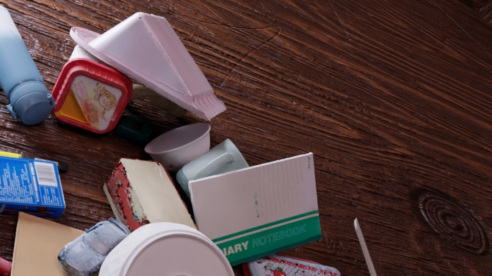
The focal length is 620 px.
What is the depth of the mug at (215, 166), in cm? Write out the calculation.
Edge pixels: (180, 186), (239, 151)
Real span ≈ 11.0 cm
Span in the image = √((239 - 180)² + (186 - 151)²) = 69 px
Depth = focal length · real span / span in the image = 620 · 11.0 / 69 = 98.8 cm
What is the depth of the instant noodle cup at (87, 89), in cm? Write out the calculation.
Edge pixels: (57, 77), (122, 114)
Real span ≈ 12.4 cm
Span in the image = √((122 - 57)² + (114 - 77)²) = 75 px
Depth = focal length · real span / span in the image = 620 · 12.4 / 75 = 102.5 cm
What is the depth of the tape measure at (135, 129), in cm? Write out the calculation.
Edge pixels: (118, 122), (149, 138)
Real span ≈ 6.1 cm
Span in the image = √((149 - 118)² + (138 - 122)²) = 35 px
Depth = focal length · real span / span in the image = 620 · 6.1 / 35 = 108.1 cm
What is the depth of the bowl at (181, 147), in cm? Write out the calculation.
Edge pixels: (153, 160), (209, 125)
Real span ≈ 11.3 cm
Span in the image = √((209 - 153)² + (160 - 125)²) = 66 px
Depth = focal length · real span / span in the image = 620 · 11.3 / 66 = 106.2 cm
